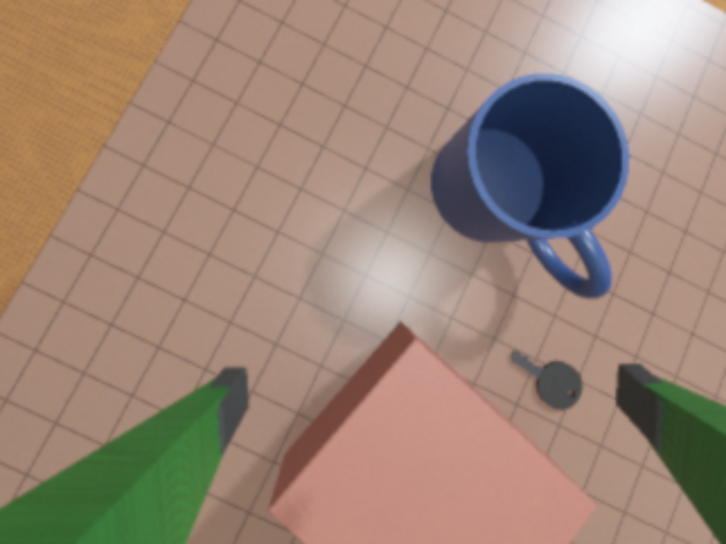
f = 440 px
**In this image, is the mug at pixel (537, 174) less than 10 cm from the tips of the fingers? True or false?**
False.

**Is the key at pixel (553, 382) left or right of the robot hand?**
right

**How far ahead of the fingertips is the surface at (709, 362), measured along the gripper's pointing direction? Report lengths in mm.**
146

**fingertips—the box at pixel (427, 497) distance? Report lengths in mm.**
113

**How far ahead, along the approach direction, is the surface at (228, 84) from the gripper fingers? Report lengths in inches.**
6.1

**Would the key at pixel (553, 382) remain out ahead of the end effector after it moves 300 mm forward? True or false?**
False.

